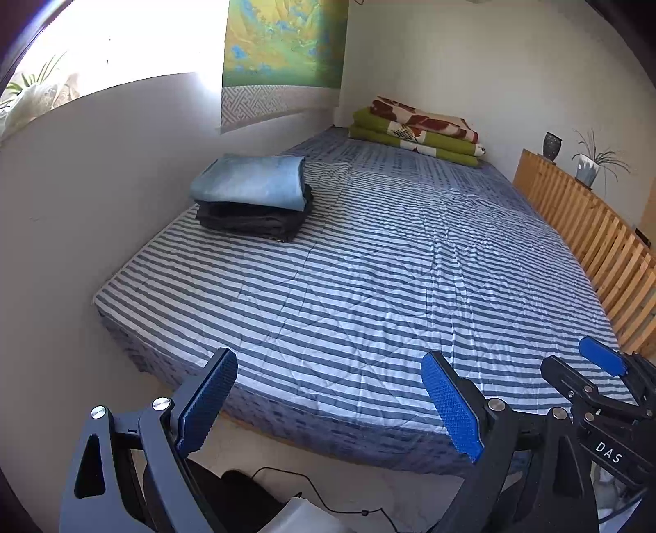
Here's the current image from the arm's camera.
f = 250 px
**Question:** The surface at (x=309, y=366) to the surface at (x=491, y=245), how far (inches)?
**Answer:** As the crow flies, the surface at (x=309, y=366) to the surface at (x=491, y=245) is 26.5 inches.

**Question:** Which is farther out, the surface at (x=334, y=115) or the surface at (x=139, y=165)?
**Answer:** Of the surface at (x=334, y=115) and the surface at (x=139, y=165), the more remote from the camera is the surface at (x=334, y=115).

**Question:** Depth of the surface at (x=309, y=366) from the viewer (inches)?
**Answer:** From the lens, the surface at (x=309, y=366) is about 15.8 inches away.

